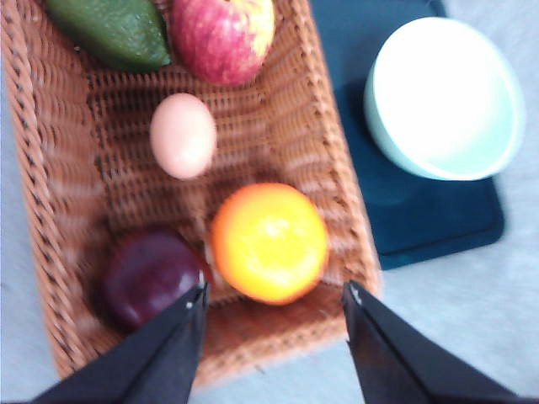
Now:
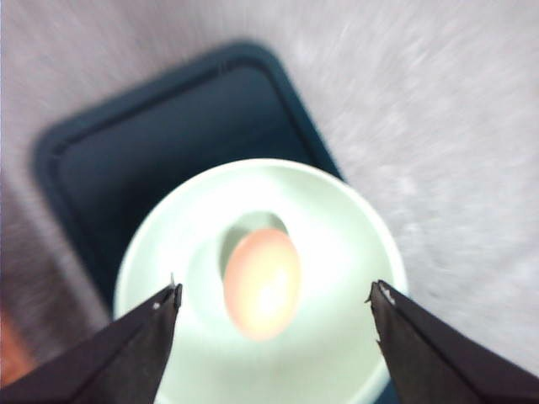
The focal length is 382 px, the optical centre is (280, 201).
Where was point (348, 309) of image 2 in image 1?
[473, 140]
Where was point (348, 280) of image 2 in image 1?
[476, 125]
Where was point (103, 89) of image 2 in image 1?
out of view
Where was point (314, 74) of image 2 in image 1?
[462, 21]
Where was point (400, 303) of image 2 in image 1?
on the gripper
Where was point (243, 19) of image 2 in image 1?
out of view
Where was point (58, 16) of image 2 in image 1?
out of view
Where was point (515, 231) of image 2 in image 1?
out of view
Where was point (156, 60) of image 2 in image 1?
out of view
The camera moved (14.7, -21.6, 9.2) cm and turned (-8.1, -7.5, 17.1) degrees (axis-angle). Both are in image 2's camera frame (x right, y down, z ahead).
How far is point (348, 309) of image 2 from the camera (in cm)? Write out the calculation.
In image 1: (473, 140)
Lens distortion: small
Corrected for the turn = (473, 140) rotated by (8.1, 7.5, -17.1) degrees = (512, 6)
Shift in y = 6 - 309 = -303 px
Pixels from centre = 6 - 201 = -195 px
Depth = (focal length * move down - pixels from centre * move ahead) / shift = (382 * (-21.6) - (-195) * 9.2) / (-303) = (-8251.2 - (-1794)) / (-303) = -6457.2 / (-303) = 21.3 cm
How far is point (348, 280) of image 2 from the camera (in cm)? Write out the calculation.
In image 1: (476, 125)
Lens distortion: small
Corrected for the turn = (476, 125) rotated by (8.1, 7.5, -17.1) degrees = (511, -12)
Shift in y = -12 - 280 = -292 px
Pixels from centre = -12 - 201 = -213 px
Depth = (focal length * move down - pixels from centre * move ahead) / shift = (382 * (-21.6) - (-213) * 9.2) / (-292) = (-8251.2 - (-1959.6)) / (-292) = -6291.6 / (-292) = 21.5 cm
